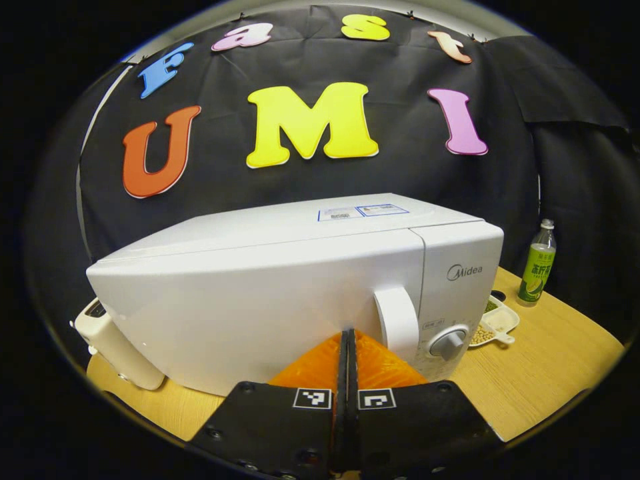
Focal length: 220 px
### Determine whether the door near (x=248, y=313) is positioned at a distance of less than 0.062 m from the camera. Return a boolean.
False

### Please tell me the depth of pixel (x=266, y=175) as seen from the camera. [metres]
Approx. 0.503 m

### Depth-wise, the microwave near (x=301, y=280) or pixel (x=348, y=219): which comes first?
The microwave near (x=301, y=280)

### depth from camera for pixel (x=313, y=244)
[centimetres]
Approx. 12.4 cm

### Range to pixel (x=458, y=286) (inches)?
Approx. 4.8 in

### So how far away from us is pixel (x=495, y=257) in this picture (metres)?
Approx. 0.116 m

